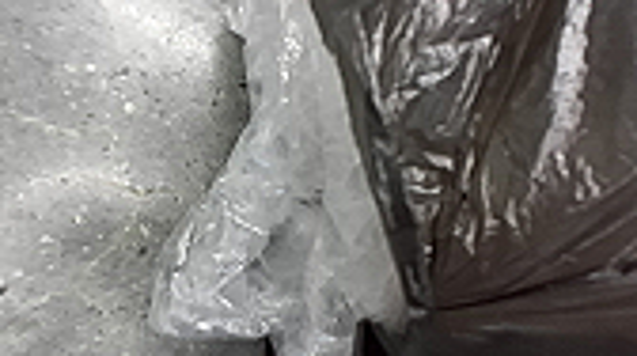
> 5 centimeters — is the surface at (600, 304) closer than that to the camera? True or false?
false
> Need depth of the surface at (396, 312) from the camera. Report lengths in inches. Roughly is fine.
4 inches
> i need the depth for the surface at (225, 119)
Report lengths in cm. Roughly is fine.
23 centimeters
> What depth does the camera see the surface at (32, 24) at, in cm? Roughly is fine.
18 centimeters
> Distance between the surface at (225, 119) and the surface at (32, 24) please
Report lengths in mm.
110 millimeters
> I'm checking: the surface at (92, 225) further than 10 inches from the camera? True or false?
false
